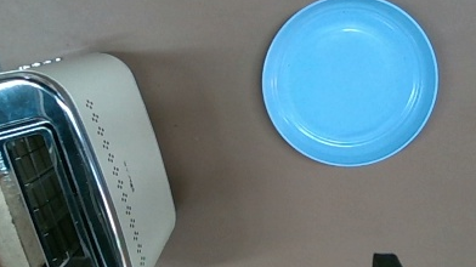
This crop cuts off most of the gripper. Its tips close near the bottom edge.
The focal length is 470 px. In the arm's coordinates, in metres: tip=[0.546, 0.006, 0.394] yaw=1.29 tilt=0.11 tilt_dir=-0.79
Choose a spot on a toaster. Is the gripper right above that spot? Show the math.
Toaster: pixel (61, 124)
Where the gripper would land: (275, 79)
Error right in the picture ≈ -0.174 m
Error up in the picture ≈ -0.007 m
Picture right, in the arm's axes = (cos(yaw), sin(yaw)) = (cos(1.29), sin(1.29)) = (0.277, 0.961)
Picture up, in the arm's axes = (-sin(yaw), cos(yaw)) = (-0.961, 0.277)
Move = error right × picture right + error up × picture up = -0.174 × (0.277, 0.961) + (-0.007) × (-0.961, 0.277) = (-0.041, -0.169) m
Target = tip + move = (0.546, 0.006) + (-0.041, -0.169) = (0.505, -0.163) m
Length of the move = √((-0.041)² + (-0.169)²) = 0.174 m
Lined up (within 0.02 m)? 0.174 ≥ 0.02, so no
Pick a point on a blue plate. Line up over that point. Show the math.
Blue plate: pixel (350, 70)
Where the gripper would land: (275, 79)
Error right in the picture ≈ 0.088 m
Error up in the picture ≈ 0.007 m
Picture right, in the arm's axes = (cos(yaw), sin(yaw)) = (cos(1.29), sin(1.29)) = (0.277, 0.961)
Picture up, in the arm's axes = (-sin(yaw), cos(yaw)) = (-0.961, 0.277)
Move = error right × picture right + error up × picture up = 0.088 × (0.277, 0.961) + 0.007 × (-0.961, 0.277) = (0.018, 0.087) m
Target = tip + move = (0.546, 0.006) + (0.018, 0.087) = (0.564, 0.093) m
Length of the move = √(0.018² + 0.087²) = 0.089 m
Lined up already (within 0.02 m)? 0.089 ≥ 0.02, so no
